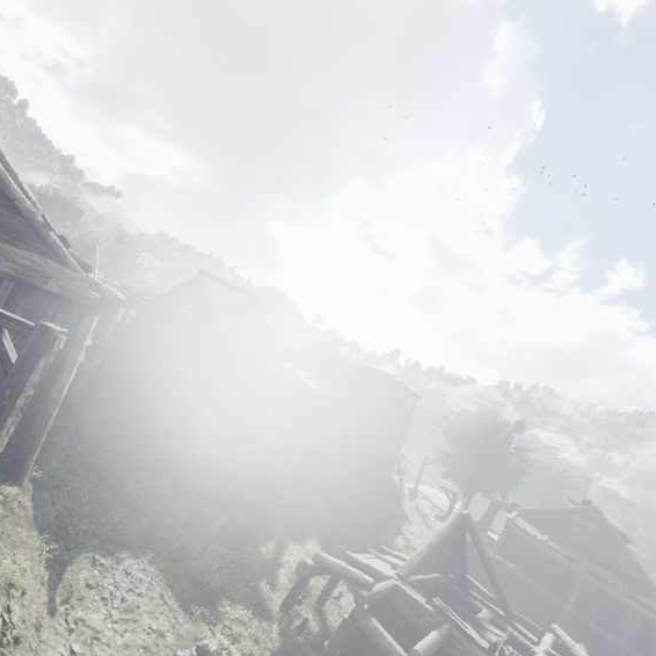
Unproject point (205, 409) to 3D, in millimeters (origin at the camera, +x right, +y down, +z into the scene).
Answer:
(-6219, 4144, 18845)

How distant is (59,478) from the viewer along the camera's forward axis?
1236 centimetres

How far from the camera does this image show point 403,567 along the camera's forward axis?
15.2 meters

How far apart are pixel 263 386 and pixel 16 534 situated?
14996 mm

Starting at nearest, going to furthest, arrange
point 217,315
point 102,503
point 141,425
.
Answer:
1. point 102,503
2. point 141,425
3. point 217,315

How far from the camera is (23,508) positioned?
10184 millimetres

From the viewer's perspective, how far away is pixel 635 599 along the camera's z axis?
24.3 m

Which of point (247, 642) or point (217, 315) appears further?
point (217, 315)

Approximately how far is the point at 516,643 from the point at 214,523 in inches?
515

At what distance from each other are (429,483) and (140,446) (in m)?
64.9

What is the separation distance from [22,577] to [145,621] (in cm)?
365

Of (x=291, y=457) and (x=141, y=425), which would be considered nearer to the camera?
(x=141, y=425)

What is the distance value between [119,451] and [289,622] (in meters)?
9.98

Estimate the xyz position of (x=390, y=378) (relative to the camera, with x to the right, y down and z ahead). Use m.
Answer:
(5.74, 4.70, 34.91)

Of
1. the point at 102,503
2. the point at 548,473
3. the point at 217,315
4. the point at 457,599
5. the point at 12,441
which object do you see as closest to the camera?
the point at 12,441

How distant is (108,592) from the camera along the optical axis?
35.1ft

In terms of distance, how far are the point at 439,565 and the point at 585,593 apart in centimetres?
1514

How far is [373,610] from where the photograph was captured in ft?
46.9

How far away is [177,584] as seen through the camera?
12.3 metres

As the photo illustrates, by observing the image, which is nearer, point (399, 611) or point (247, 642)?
point (247, 642)

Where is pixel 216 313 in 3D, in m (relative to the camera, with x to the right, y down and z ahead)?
(-6.59, -0.84, 21.62)

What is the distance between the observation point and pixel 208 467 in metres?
18.9

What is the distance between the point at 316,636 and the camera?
14.0m
